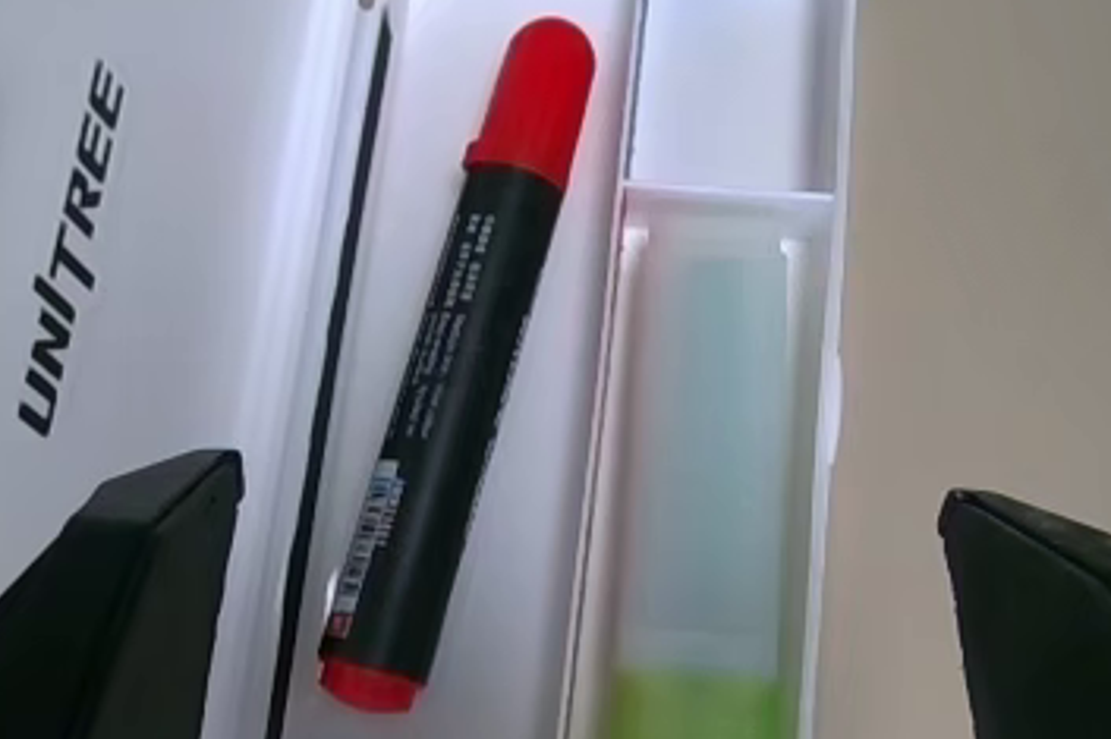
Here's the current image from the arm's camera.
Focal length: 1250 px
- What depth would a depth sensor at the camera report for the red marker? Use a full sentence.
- From where the picture was taken, the red marker is about 203 mm away.
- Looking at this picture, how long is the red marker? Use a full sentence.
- Measured along its longest side, the red marker is about 125 mm.
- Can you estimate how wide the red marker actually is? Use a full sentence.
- The width across the red marker works out to 17 mm.
